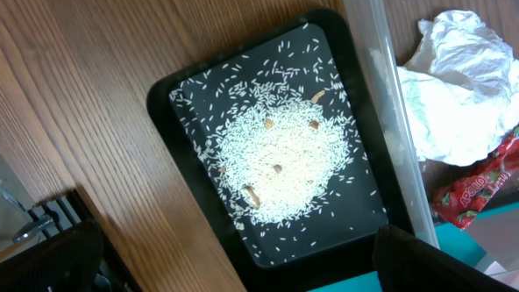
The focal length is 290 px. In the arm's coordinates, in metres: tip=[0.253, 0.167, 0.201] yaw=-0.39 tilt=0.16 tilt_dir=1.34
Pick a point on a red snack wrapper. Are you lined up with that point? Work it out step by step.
Red snack wrapper: at (461, 199)
Going straight down, the gripper lands at: (246, 106)
Error right in the image ≈ 0.215 m
Error up in the image ≈ -0.082 m
Image right, in the arm's axes = (cos(yaw), sin(yaw)) = (cos(-0.39), sin(-0.39)) = (0.925, -0.380)
Image up, in the arm's axes = (-sin(yaw), cos(yaw)) = (0.380, 0.925)
Move = error right * image right + error up * image up = 0.215 * (0.925, -0.380) + (-0.082) * (0.380, 0.925) = (0.168, -0.158) m
Target = tip + move = (0.253, 0.167) + (0.168, -0.158) = (0.421, 0.009) m
Length of the move = sqrt(0.168^2 + (-0.158)^2) = 0.231 m
Lined up (within 0.02 m)? 0.231 >= 0.02, so no
